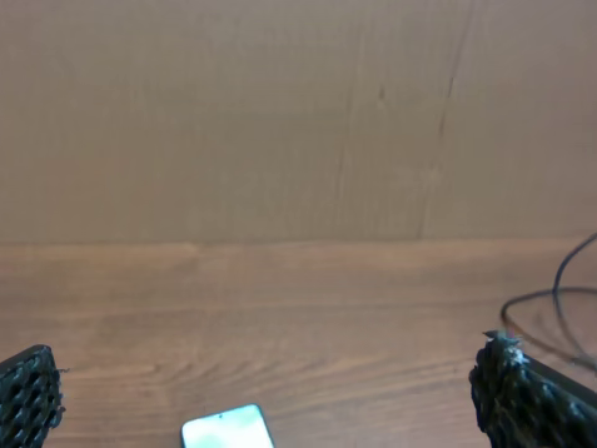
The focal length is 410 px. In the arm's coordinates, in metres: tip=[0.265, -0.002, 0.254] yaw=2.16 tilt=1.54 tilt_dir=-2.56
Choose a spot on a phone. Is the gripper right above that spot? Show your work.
Phone: at (233, 428)
Spot straight below the gripper: below the picture
Error right in the picture: about -0.011 m
Error up in the picture: about 0.166 m
Picture right, in the arm's axes = (cos(yaw), sin(yaw)) = (cos(2.16), sin(2.16)) = (-0.556, 0.831)
Picture up, in the arm's axes = (-sin(yaw), cos(yaw)) = (-0.831, -0.556)
Move = error right * picture right + error up * picture up = -0.011 * (-0.556, 0.831) + 0.166 * (-0.831, -0.556) = (-0.132, -0.101) m
Target = tip + move = (0.265, -0.002) + (-0.132, -0.101) = (0.133, -0.103) m
Length of the move = sqrt((-0.132)^2 + (-0.101)^2) = 0.166 m
Lined up (within 0.02 m)? 0.166 >= 0.02, so no
